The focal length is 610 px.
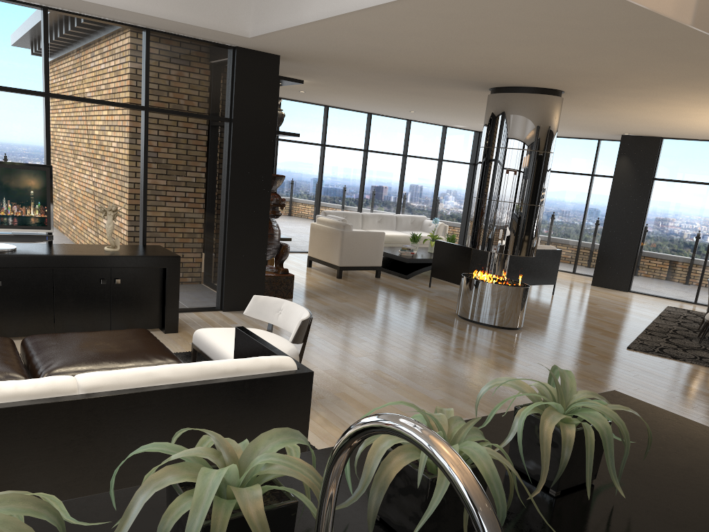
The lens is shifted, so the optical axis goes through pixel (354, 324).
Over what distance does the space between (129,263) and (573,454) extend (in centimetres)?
485

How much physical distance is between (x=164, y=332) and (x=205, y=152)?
6.40 ft

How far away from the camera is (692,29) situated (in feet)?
12.5

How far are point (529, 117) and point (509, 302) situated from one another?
2.09m

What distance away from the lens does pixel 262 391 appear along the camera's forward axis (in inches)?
108

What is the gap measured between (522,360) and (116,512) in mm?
5474

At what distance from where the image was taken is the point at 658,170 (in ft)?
35.2

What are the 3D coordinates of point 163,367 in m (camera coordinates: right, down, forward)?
(-0.80, 0.18, 2.57)

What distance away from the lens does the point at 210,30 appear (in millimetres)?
5439

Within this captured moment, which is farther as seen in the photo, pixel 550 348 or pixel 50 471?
pixel 550 348

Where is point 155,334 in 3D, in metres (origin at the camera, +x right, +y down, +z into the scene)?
(-1.85, 0.10, 5.69)

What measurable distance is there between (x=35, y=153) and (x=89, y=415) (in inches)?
161

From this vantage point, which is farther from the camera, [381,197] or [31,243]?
[381,197]

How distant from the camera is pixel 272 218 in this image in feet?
24.9

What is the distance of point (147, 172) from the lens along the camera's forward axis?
5.98 meters

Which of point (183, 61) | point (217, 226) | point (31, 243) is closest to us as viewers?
point (31, 243)

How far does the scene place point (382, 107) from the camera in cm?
1049

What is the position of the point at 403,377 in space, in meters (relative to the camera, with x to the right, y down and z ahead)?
(0.42, 0.45, 5.25)

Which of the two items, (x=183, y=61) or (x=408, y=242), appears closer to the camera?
(x=183, y=61)

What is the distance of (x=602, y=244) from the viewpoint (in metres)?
11.3

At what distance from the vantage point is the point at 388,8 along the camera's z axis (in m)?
4.08

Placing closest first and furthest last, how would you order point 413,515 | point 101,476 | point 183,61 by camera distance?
point 413,515
point 101,476
point 183,61

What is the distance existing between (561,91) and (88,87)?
4846mm
